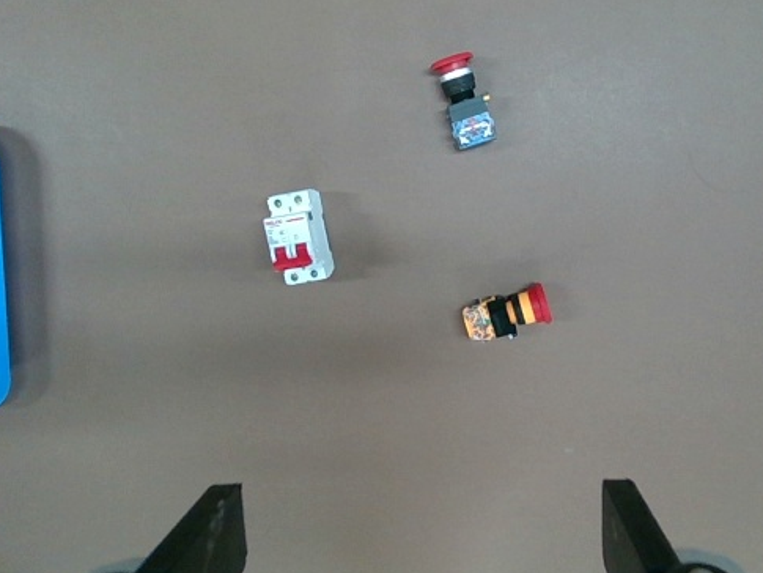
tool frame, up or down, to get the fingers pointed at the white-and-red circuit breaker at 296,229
up
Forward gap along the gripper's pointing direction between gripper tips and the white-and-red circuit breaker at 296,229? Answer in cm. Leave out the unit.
33.9
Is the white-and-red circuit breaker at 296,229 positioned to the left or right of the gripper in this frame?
left
